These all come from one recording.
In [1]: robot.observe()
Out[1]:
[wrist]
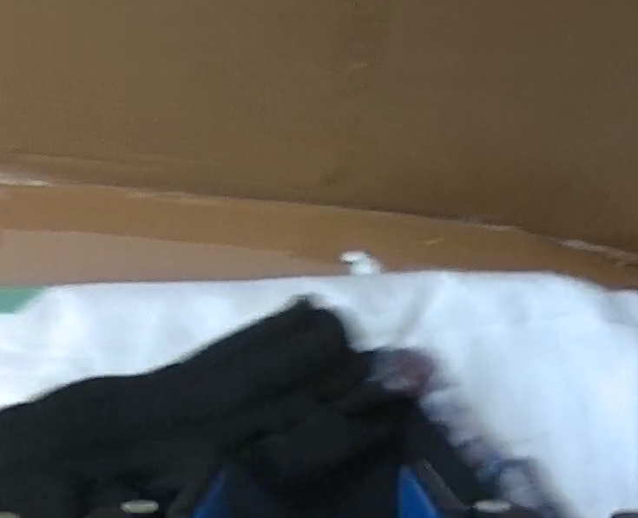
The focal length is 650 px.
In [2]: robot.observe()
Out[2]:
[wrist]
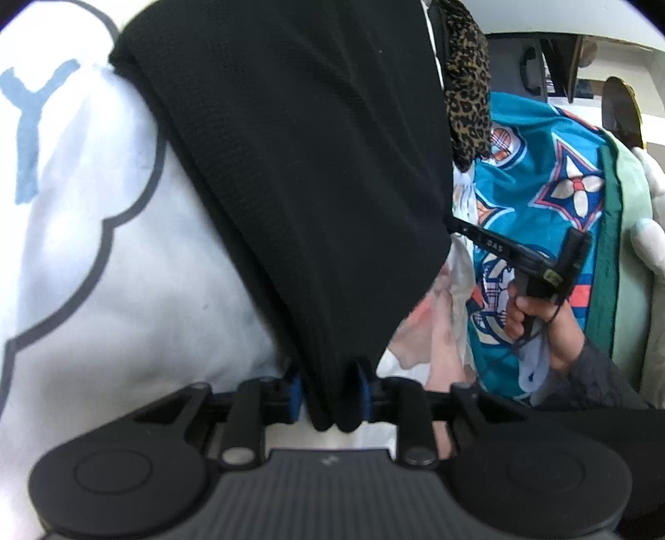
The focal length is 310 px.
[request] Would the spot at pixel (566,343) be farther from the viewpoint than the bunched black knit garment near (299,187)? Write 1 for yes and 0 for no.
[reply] 1
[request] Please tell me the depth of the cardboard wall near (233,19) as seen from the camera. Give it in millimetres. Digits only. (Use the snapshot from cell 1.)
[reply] 256
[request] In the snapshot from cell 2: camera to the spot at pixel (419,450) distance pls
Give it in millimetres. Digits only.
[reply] 60
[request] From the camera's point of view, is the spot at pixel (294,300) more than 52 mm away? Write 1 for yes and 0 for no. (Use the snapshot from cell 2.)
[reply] 1
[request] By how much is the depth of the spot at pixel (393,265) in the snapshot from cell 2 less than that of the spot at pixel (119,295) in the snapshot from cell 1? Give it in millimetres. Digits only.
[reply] 84
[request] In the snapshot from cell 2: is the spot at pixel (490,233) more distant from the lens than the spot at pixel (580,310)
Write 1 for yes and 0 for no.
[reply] 0
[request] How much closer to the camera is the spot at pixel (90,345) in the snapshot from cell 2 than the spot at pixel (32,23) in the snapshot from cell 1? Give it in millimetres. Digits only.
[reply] 187
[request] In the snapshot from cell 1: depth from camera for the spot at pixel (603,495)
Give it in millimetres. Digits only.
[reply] 248
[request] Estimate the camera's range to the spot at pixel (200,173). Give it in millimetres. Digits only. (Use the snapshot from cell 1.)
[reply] 339
